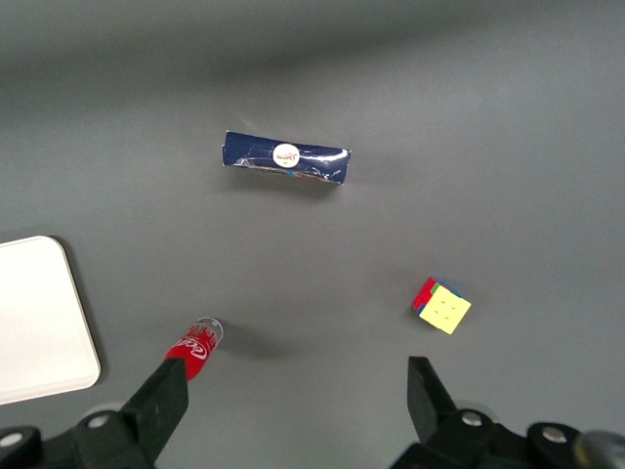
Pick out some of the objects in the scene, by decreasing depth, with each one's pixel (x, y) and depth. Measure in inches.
- white tray: [47, 347], 24.9 in
- colorful puzzle cube: [436, 303], 21.7 in
- red soda can: [195, 347], 20.7 in
- dark blue box: [305, 161], 17.9 in

